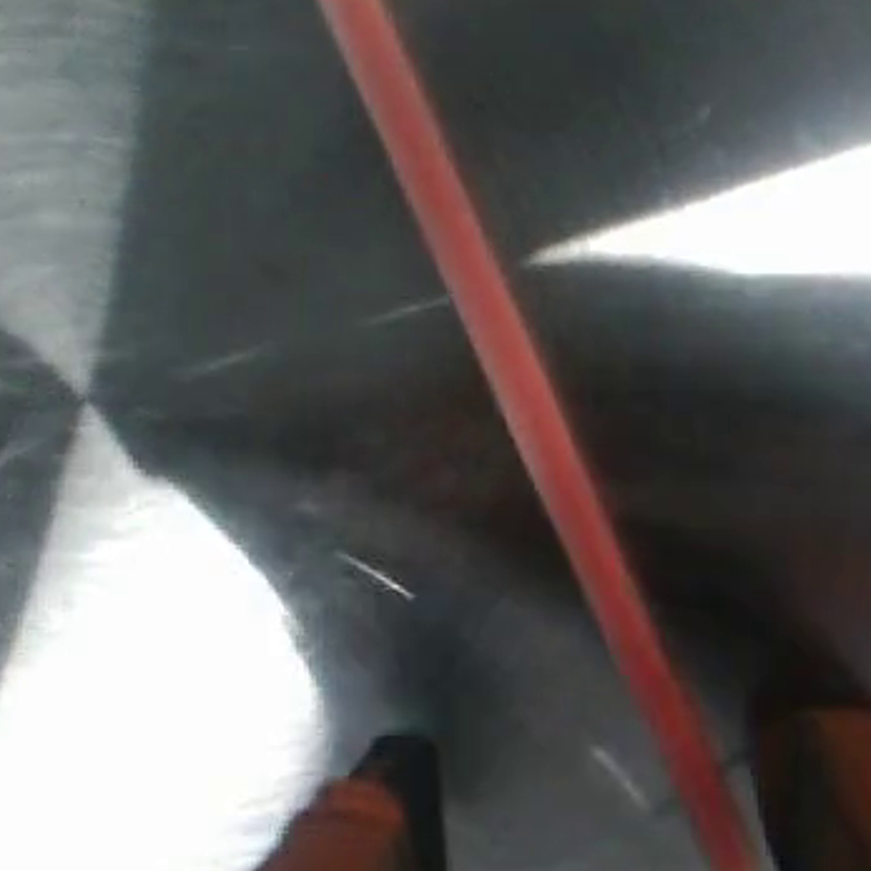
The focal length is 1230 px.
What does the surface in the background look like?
Shiny, scratched grey metal
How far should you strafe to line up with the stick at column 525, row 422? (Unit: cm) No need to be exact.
left by 1 centimeter
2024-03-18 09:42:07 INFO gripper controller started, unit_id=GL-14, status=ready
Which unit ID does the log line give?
GL-14
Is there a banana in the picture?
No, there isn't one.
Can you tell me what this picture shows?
A long, thin red rod runs diagonally over a shiny, scratched metallic surface with bright reflections, and two dark-and-orange gripper tips show at the bottom.
